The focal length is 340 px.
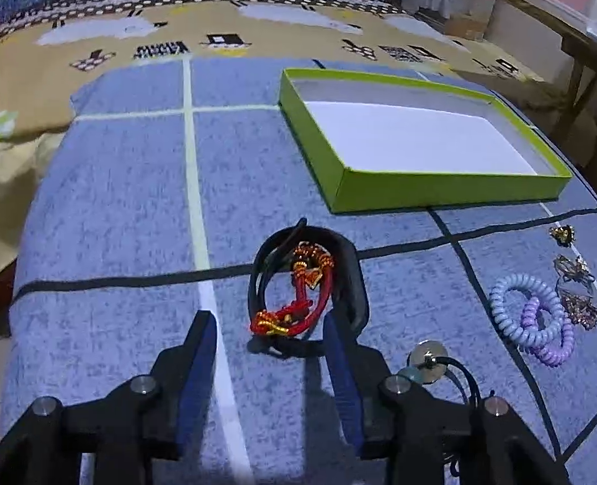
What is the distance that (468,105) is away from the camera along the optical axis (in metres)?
0.352

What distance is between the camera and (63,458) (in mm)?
50

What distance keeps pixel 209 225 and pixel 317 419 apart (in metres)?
0.117

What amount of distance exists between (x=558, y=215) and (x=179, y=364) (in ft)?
1.155

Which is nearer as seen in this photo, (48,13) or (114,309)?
(114,309)

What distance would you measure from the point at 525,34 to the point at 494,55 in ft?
0.818

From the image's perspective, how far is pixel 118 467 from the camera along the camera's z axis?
48 mm

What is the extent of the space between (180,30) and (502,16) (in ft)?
4.455

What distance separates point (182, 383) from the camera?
2.99 inches

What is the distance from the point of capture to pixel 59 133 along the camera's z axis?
336 mm

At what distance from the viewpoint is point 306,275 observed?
0.166m

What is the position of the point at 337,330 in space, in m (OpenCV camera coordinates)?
(0.012, 0.028, 0.104)

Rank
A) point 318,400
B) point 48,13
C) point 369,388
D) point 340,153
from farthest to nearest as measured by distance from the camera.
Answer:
point 48,13 → point 340,153 → point 318,400 → point 369,388

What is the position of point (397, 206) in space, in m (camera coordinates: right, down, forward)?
(0.066, -0.024, 0.219)

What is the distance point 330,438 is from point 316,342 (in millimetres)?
45

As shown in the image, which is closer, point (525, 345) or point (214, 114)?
point (525, 345)

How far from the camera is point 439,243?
20.9cm

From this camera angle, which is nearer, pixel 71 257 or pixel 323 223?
pixel 71 257

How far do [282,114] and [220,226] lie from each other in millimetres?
141

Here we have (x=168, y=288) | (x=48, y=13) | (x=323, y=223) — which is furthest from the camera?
(x=48, y=13)

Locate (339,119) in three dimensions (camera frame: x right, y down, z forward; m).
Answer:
(0.038, -0.109, 0.289)

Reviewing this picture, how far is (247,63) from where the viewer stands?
1.136ft

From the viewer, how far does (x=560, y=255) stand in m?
0.221
